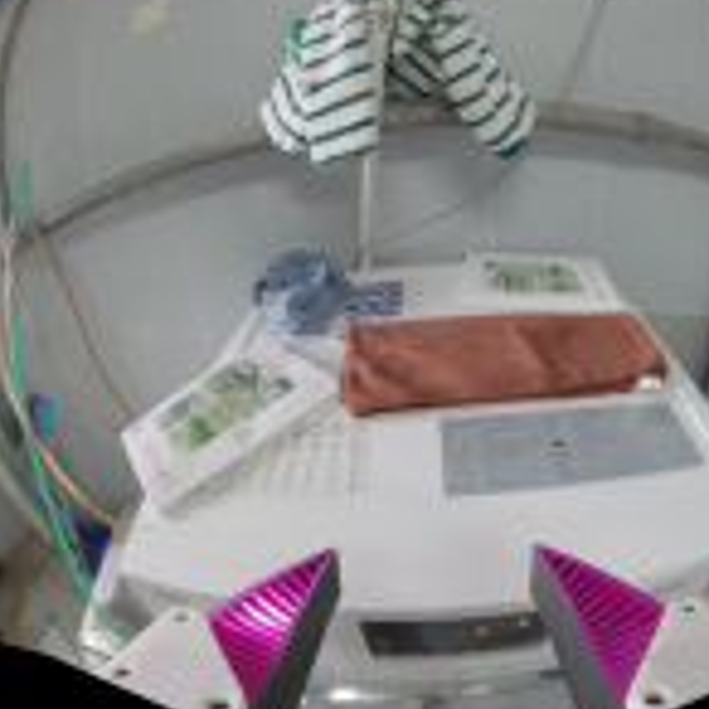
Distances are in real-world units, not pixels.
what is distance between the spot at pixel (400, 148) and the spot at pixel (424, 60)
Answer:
181 millimetres.
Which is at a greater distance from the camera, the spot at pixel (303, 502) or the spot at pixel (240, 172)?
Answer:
The spot at pixel (240, 172).
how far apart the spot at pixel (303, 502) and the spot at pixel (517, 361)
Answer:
267 millimetres.
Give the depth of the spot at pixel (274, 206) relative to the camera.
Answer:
744 millimetres.
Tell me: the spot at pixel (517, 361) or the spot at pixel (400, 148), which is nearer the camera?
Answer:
The spot at pixel (517, 361).
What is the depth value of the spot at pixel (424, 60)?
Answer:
490 millimetres.
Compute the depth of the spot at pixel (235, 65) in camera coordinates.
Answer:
600 millimetres.
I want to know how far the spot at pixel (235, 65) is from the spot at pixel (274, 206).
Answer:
293 millimetres.
